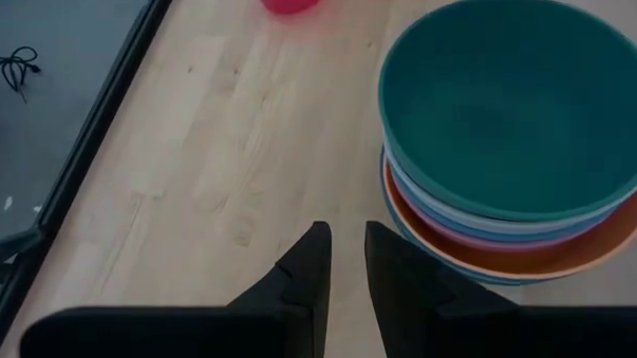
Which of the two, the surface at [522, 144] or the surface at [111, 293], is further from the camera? the surface at [111, 293]
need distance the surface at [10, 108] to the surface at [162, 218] 1960 millimetres
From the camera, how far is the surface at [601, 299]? 279 millimetres
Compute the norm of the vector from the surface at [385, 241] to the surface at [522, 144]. 190 millimetres
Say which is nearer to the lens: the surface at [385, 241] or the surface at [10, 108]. the surface at [385, 241]
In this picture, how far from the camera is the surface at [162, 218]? 400 millimetres
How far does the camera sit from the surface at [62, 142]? 1562 millimetres
